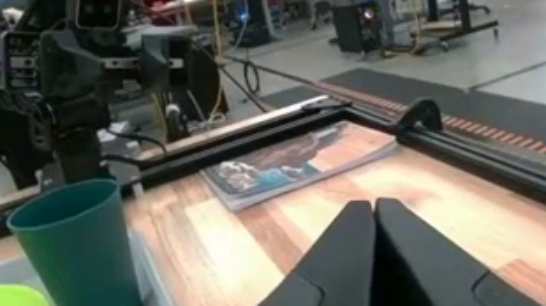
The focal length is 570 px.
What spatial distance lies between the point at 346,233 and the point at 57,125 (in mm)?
661

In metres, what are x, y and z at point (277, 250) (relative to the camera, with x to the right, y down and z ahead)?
(0.005, 0.089, 0.530)

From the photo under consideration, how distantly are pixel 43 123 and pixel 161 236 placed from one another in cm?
20.6

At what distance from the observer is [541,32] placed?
476.7cm

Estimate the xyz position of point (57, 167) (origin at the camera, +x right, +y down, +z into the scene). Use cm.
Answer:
(-27.6, 1.8, 75.7)

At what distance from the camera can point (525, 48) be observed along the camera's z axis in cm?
445.5

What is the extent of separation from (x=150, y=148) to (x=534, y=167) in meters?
0.585

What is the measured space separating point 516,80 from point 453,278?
414.9 centimetres

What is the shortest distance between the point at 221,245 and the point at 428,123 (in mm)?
319

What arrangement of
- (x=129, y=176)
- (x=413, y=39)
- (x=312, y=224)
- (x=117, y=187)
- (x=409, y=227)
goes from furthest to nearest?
(x=413, y=39), (x=129, y=176), (x=312, y=224), (x=117, y=187), (x=409, y=227)

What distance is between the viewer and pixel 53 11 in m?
0.598

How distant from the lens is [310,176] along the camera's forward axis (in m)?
0.685

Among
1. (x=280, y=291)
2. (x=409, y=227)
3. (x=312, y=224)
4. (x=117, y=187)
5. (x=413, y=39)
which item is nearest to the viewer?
(x=280, y=291)

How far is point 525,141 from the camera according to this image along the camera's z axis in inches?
114.07

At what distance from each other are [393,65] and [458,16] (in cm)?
89.5

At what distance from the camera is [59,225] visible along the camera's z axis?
0.426 m

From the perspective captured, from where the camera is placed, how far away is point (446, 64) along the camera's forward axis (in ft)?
14.976

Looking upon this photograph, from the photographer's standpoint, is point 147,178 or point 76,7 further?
point 147,178

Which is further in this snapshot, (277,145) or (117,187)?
(277,145)

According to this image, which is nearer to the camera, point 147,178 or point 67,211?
point 67,211

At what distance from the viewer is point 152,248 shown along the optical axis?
607mm

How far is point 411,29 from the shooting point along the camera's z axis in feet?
17.284

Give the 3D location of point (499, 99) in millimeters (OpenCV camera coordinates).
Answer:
(1458, -347, 3571)
